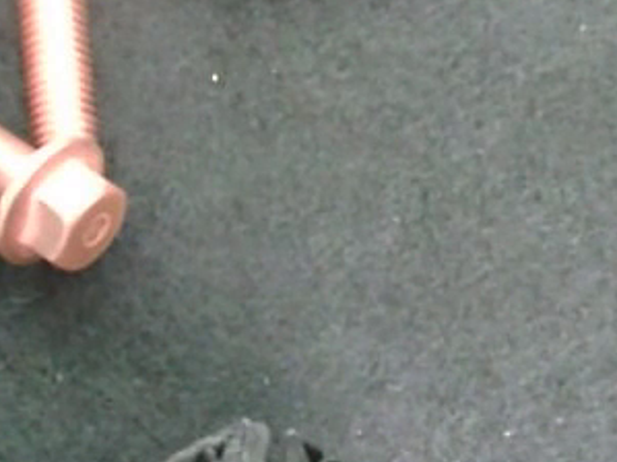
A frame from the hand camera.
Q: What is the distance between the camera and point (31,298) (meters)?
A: 0.170 m
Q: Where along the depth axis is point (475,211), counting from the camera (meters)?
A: 0.171 m
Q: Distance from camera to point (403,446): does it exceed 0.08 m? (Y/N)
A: Y
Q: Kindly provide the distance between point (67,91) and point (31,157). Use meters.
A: 0.017 m
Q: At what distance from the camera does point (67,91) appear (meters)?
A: 0.165 m
